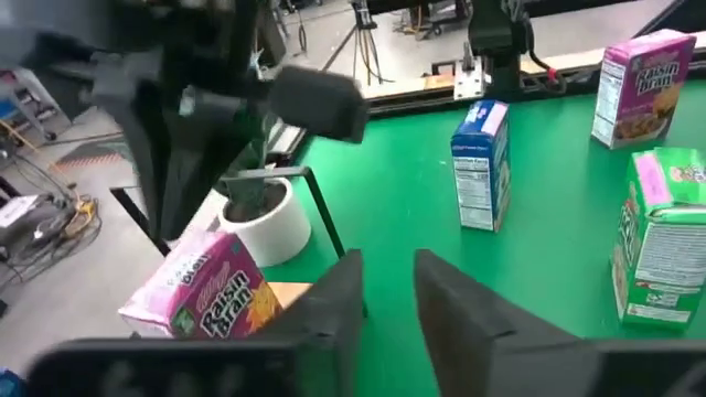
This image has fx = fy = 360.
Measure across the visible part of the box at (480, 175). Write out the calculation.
Physical size ≈ 13.7 cm
Edge pixels: (478, 102), (483, 228)
Size in the image = √((483 − 478)² + (228 − 102)²) = 126 px
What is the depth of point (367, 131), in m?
0.66
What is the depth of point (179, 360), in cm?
3.5
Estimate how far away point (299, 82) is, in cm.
15.5
